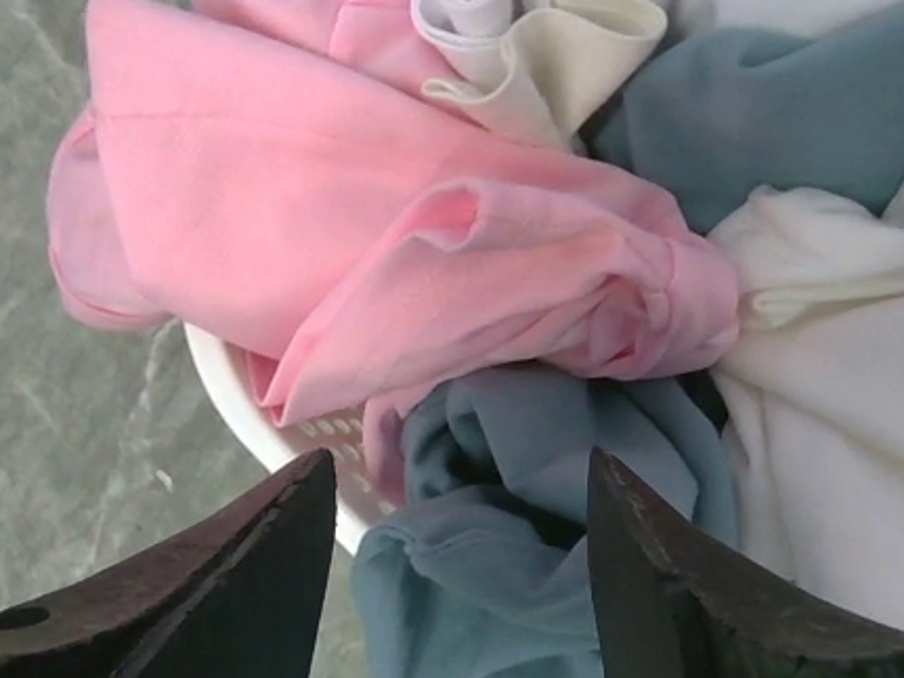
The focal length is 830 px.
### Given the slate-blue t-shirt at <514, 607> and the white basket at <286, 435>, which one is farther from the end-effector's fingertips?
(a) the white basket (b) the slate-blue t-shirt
(a)

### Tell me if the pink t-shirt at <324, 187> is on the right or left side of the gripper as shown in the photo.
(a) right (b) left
(b)

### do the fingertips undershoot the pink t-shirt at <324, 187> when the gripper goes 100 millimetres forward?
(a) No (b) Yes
(a)

